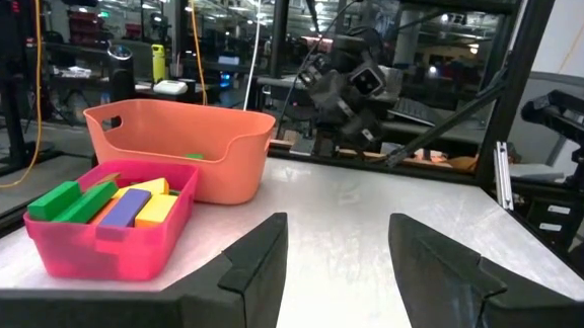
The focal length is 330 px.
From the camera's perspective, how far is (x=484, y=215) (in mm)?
583

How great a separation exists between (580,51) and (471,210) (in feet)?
8.03

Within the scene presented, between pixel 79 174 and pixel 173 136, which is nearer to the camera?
pixel 173 136

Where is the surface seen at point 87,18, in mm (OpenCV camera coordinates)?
(-1823, -1299, 2990)

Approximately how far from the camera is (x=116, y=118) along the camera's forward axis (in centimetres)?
57.9

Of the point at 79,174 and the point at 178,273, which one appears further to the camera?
the point at 79,174

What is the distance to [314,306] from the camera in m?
0.33

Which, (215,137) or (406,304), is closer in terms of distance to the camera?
(406,304)

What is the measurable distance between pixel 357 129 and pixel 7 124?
2.92 m

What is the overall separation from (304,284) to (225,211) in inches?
7.49

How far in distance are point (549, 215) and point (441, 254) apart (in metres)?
0.85

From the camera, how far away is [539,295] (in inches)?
2.20

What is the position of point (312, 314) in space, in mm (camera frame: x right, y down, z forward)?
(21, 148, 318)

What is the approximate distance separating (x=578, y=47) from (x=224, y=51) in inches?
112.53

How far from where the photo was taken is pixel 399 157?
0.73m

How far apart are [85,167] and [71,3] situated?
4.593 ft

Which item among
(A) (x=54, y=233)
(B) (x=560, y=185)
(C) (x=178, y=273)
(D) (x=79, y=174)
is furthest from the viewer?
(D) (x=79, y=174)

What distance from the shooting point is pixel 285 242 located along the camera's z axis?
0.313 ft

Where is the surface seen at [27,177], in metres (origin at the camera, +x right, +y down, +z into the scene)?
(-1.924, 0.100, 2.416)

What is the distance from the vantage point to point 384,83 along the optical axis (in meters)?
0.56

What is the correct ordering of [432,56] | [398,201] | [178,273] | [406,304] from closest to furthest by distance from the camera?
[406,304] < [178,273] < [398,201] < [432,56]

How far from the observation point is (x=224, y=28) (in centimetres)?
323.2

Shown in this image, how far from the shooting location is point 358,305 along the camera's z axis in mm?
335
